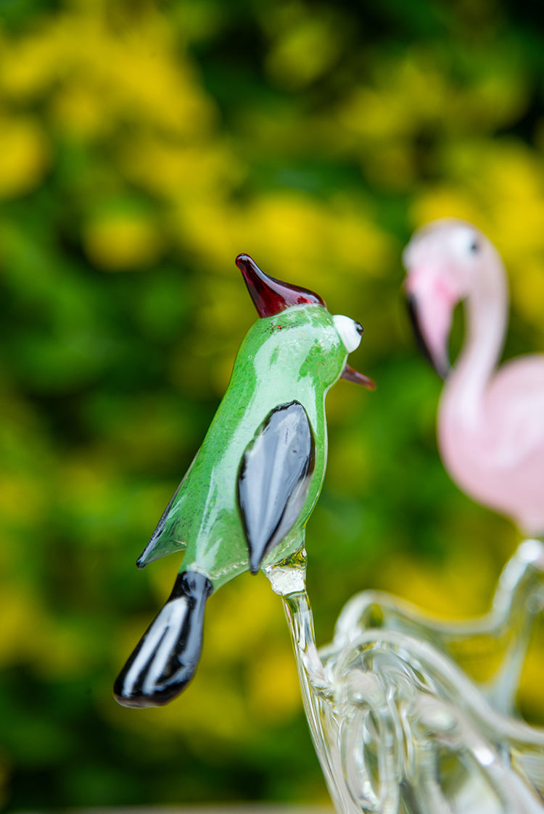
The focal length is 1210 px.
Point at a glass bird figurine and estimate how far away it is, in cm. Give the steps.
Location: (244, 476)
Edge pixels: (150, 704), (319, 297)
Size in pixels = √((319 − 150)² + (704 − 297)²) = 441 px
Real size ≈ 4.6 cm
Depth = focal length × real size / size in pixels = 1210 × 4.6 / 441 = 12.6 cm
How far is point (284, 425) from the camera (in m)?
0.125
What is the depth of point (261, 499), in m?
0.121
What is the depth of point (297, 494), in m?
0.124
